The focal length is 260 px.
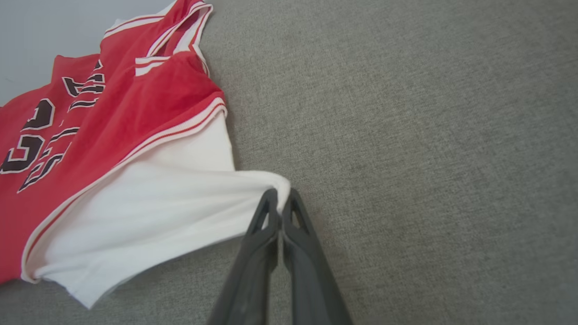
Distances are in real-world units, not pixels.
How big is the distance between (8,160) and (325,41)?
1.009 ft

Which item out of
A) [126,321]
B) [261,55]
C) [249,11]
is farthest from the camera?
[249,11]

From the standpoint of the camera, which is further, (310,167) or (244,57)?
(244,57)

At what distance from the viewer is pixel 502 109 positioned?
0.121 metres

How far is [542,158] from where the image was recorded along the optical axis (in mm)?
109

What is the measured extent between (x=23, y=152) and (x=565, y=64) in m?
0.406

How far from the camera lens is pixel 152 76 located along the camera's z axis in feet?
0.598

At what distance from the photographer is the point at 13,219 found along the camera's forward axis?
7.32 inches

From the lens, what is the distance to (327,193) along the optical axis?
0.432 feet

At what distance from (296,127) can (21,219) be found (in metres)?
0.214

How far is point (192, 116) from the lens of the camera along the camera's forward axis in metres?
0.173

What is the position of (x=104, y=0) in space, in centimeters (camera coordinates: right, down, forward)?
(-36.9, -32.5, 50.5)

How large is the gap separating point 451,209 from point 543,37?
108 millimetres

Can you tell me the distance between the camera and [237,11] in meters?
0.259

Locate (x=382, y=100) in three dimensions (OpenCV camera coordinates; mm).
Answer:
(53, -35, 146)

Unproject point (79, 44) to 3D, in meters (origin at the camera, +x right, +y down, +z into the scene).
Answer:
(-0.469, -0.266, 0.564)

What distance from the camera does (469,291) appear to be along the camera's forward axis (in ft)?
0.326

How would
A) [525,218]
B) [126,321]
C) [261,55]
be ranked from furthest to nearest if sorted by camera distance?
[261,55] → [126,321] → [525,218]

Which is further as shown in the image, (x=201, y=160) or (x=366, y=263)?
(x=201, y=160)

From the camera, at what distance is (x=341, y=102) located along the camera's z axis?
155 millimetres

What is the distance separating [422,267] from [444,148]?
0.056 meters
